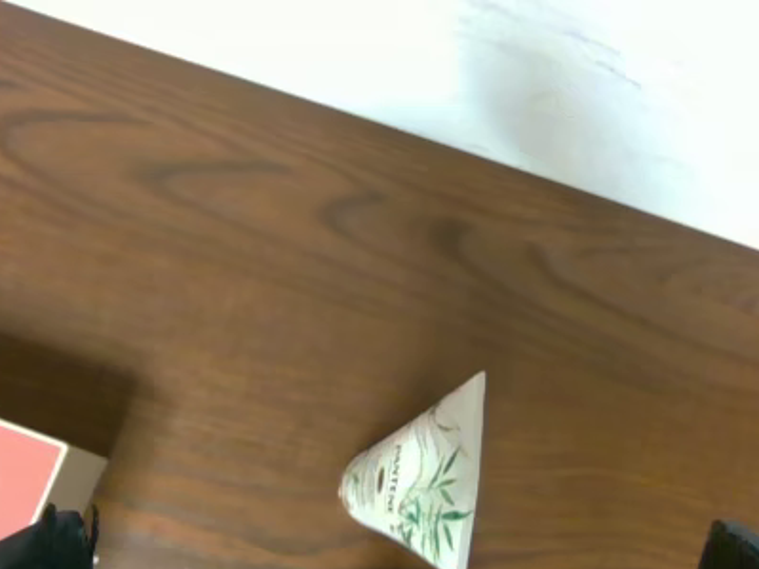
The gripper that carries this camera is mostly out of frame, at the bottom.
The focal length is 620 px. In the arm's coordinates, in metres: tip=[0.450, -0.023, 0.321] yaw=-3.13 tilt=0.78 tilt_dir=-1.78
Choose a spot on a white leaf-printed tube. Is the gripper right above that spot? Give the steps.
White leaf-printed tube: pixel (408, 491)
Where the gripper would land: (288, 552)
Error right in the picture: about 0.042 m
Error up in the picture: about 0.027 m
Picture right, in the arm's axes = (cos(yaw), sin(yaw)) = (cos(-3.13), sin(-3.13)) = (-1.000, -0.012)
Picture up, in the arm's axes = (-sin(yaw), cos(yaw)) = (0.012, -1.000)
Move = error right * picture right + error up * picture up = 0.042 * (-1.000, -0.012) + 0.027 * (0.012, -1.000) = (-0.042, -0.028) m
New position = tip + move = (0.450, -0.023) + (-0.042, -0.028) = (0.408, -0.051) m
Length of the move = sqrt((-0.042)^2 + (-0.028)^2) = 0.050 m
Lined up (within 0.02 m)? 0.050 >= 0.02, so no
